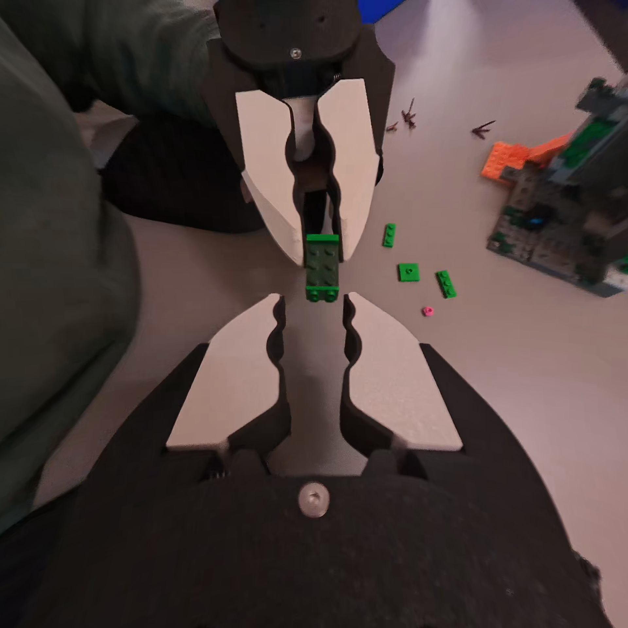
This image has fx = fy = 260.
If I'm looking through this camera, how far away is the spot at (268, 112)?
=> 5.3 inches
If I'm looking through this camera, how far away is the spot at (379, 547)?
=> 1.7 inches
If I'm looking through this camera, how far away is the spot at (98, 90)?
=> 10.6 inches
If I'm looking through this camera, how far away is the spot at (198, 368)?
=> 3.3 inches
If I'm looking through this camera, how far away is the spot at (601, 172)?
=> 8.9 inches
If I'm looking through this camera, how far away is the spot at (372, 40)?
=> 5.4 inches
